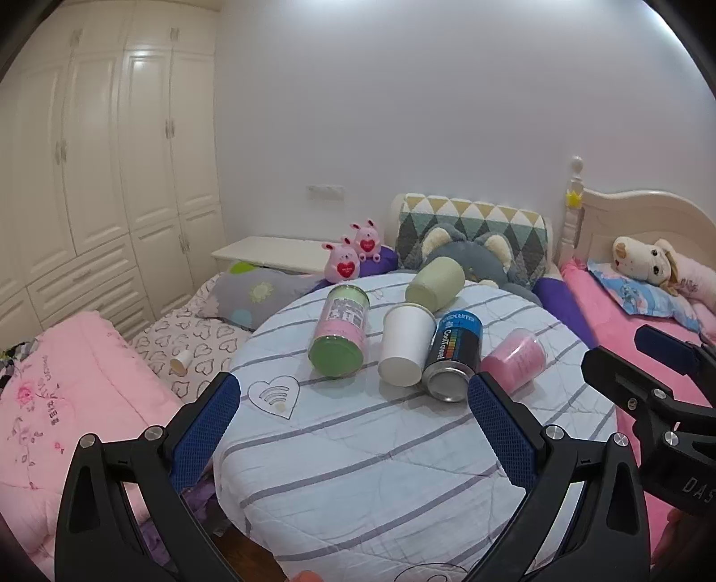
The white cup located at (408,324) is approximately 6 centimetres in width.
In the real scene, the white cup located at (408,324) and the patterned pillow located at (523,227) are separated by 97 centimetres, point to point.
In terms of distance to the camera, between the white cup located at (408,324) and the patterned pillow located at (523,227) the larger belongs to the patterned pillow.
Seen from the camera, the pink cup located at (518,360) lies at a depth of 27 centimetres.
